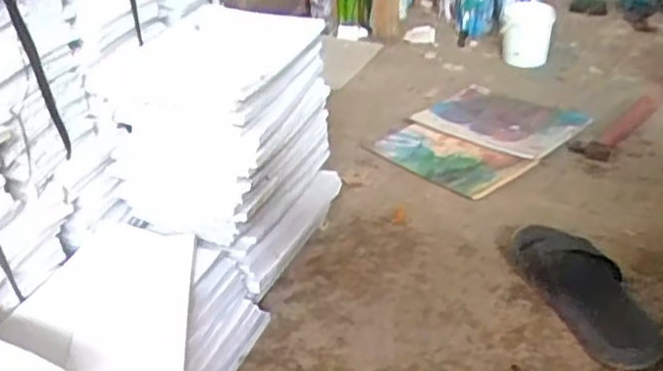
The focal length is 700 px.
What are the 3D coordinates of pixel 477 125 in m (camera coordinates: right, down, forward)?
(0.287, -0.118, 1.369)

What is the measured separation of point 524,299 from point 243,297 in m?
0.385

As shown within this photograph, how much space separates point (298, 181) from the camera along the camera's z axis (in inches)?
40.44

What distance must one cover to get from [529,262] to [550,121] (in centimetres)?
52.8

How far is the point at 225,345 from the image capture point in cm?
85.8

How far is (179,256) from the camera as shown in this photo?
2.841 ft

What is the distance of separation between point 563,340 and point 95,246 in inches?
24.20

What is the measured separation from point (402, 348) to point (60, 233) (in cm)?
46.6

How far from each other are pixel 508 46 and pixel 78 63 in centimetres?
121.0

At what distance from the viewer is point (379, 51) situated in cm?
181.6

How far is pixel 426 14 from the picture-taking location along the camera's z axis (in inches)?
82.13

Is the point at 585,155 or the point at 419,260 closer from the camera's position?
the point at 419,260

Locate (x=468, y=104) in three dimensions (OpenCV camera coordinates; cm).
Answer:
(28.8, -17.1, 146.5)

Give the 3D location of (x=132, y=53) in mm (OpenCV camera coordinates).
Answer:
(-265, -177, 943)

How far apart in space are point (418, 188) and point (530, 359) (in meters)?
0.434

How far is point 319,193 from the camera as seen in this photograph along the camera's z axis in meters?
1.089

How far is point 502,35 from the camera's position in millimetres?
1799

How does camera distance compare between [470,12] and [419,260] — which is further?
[470,12]

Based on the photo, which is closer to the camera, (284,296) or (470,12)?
(284,296)

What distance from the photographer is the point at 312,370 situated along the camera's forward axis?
2.829 feet

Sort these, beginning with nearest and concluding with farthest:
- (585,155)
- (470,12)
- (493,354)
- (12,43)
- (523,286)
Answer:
(12,43) → (493,354) → (523,286) → (585,155) → (470,12)

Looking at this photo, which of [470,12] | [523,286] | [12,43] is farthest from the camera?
[470,12]

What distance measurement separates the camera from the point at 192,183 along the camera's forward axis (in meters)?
0.879
